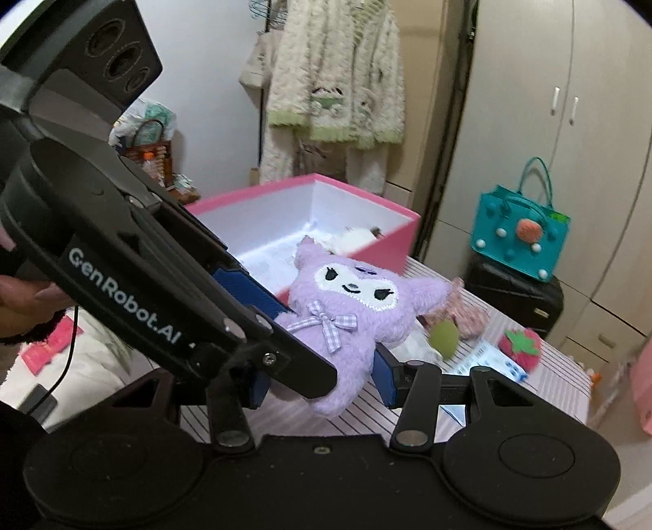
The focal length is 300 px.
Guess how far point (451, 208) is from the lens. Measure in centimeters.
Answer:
around 104.3 cm
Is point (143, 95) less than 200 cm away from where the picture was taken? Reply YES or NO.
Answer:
YES
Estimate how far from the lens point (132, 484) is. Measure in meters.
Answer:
around 0.037 m
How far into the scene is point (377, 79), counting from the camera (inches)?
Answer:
around 36.8 in
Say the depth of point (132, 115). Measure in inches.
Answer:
around 35.1 in
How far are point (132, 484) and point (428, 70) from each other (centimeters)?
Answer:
around 133.2 cm
